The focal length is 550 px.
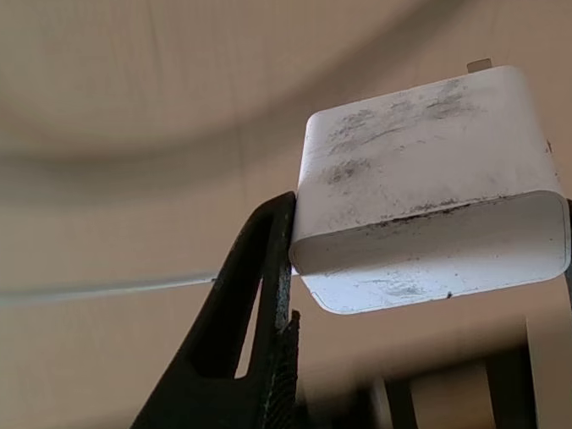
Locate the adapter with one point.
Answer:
[431,189]

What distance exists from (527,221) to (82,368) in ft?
0.767

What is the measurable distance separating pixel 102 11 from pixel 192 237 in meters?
0.093

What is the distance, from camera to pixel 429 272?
0.384 ft

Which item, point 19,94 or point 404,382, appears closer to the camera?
point 19,94

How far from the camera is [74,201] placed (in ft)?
0.795

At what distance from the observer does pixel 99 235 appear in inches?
9.77

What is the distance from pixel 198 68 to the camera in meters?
0.221

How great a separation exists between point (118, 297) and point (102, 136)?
74 mm

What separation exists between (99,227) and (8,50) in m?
0.073

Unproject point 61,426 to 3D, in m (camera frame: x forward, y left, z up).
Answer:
(0.294, 0.111, -0.107)

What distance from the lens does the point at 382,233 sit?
0.369 ft

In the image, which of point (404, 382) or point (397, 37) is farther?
point (404, 382)

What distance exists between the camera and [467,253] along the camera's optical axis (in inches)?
4.47

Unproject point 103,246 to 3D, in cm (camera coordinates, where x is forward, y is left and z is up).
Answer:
(25.0, 7.6, -1.4)

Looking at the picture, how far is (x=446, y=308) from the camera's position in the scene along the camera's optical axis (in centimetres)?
27.1

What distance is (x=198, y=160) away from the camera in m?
0.235
